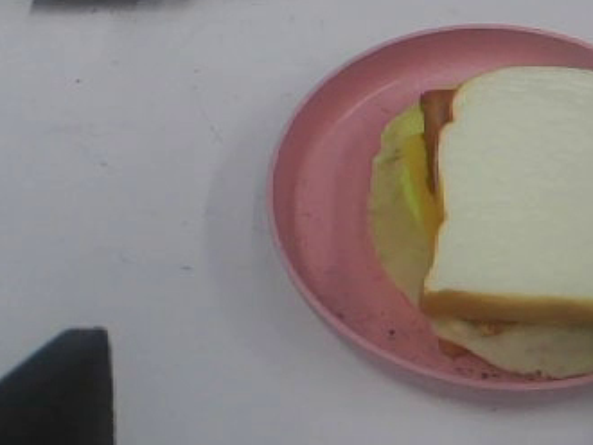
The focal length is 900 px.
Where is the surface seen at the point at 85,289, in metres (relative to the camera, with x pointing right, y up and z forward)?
(-0.097, -0.031, 0.430)

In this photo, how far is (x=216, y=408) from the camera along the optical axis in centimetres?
38.7

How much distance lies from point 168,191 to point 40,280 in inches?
2.89

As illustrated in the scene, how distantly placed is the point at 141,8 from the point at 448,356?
0.294m

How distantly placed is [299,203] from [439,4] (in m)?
0.173

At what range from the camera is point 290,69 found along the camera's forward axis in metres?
0.505

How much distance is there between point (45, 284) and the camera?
17.08 inches

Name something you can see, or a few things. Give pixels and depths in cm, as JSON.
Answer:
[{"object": "sandwich", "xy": [554, 212], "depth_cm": 36.8}, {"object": "pink plate", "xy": [329, 234], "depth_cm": 43.1}]

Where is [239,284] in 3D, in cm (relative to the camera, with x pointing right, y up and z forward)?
(-2.6, -2.8, 42.3)

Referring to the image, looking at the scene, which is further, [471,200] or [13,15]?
[13,15]

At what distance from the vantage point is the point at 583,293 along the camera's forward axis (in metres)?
0.347

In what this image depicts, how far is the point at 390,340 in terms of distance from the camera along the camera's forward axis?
395mm

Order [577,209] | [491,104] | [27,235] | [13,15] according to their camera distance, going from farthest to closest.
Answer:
[13,15]
[27,235]
[491,104]
[577,209]

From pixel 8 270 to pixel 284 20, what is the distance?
21.1 cm

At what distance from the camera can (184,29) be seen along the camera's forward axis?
1.745 ft

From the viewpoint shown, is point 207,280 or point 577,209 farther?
point 207,280

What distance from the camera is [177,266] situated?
43.2cm

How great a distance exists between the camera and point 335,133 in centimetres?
45.8
